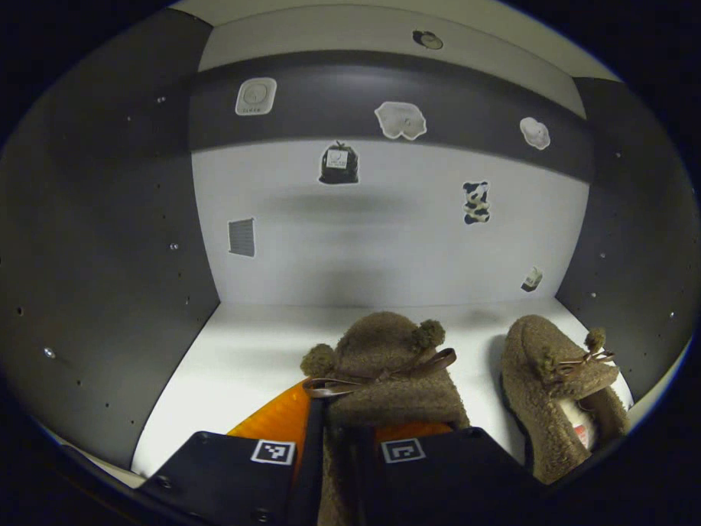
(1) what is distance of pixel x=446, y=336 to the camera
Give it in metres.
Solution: Roughly 0.25 metres
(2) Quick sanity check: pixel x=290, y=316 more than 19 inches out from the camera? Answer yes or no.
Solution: No
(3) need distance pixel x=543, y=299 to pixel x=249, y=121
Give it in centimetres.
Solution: Roughly 48 centimetres
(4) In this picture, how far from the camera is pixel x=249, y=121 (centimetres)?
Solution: Roughly 19 centimetres
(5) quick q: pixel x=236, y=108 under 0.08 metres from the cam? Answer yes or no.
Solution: No
